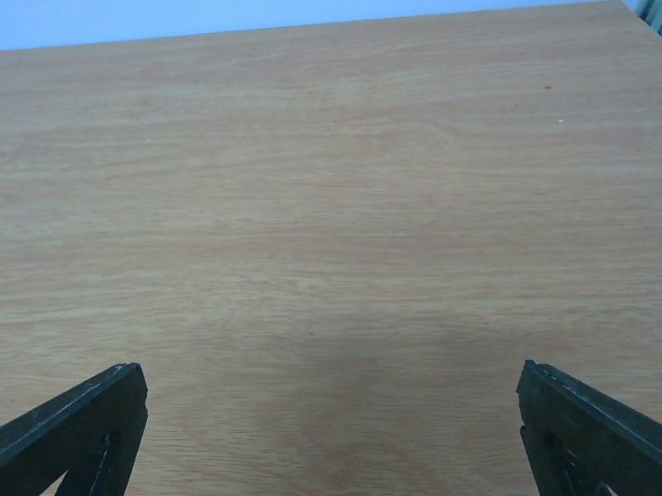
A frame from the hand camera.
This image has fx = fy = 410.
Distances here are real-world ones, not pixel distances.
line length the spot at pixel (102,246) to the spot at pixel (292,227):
10.5 cm
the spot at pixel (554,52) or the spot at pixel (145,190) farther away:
the spot at pixel (554,52)
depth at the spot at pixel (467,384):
15.9 cm
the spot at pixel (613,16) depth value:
35.1 cm
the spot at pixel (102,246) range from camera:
22.1 cm
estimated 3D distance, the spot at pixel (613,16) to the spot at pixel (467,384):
37.4 cm
